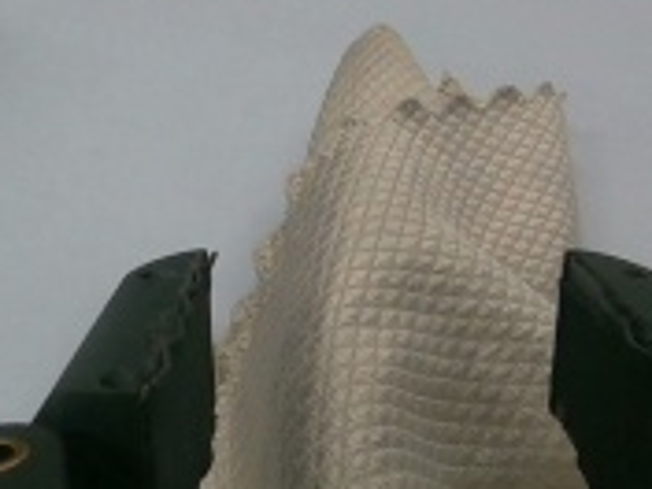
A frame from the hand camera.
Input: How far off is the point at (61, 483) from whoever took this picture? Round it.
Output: 0.06 m
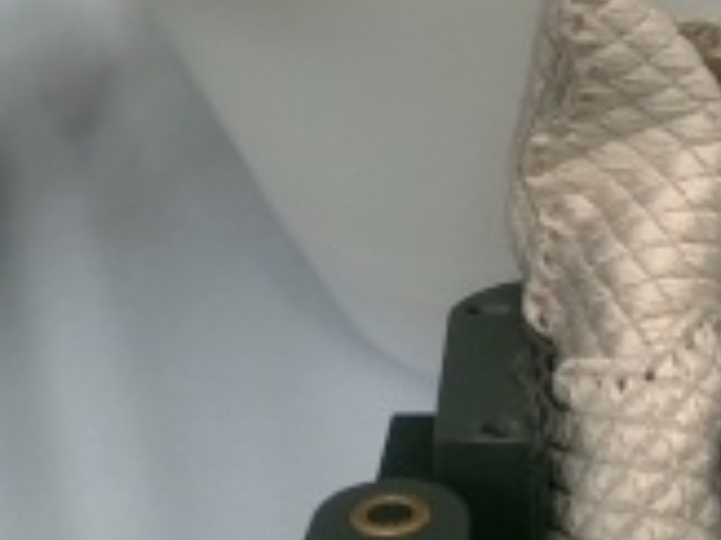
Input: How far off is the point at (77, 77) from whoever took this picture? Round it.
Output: 0.23 m
